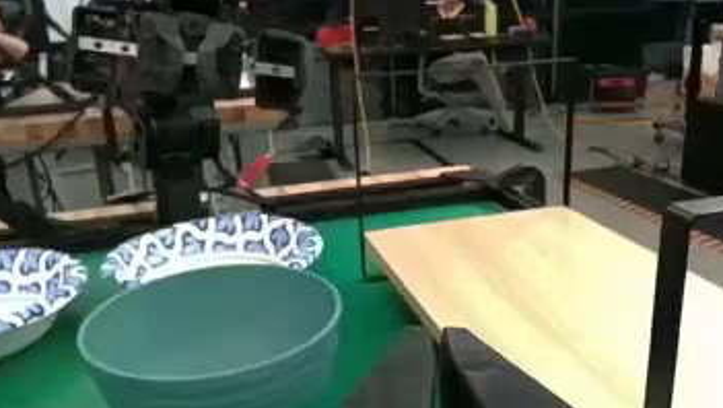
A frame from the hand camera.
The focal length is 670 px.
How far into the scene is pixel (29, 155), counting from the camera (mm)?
approximately 1819 mm

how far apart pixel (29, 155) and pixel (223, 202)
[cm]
approximately 129.1 cm

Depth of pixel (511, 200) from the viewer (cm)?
approximately 78.0 cm

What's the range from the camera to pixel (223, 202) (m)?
approximately 0.760 m

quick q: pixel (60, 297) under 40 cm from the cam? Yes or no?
no

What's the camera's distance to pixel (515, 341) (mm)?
approximately 381 mm

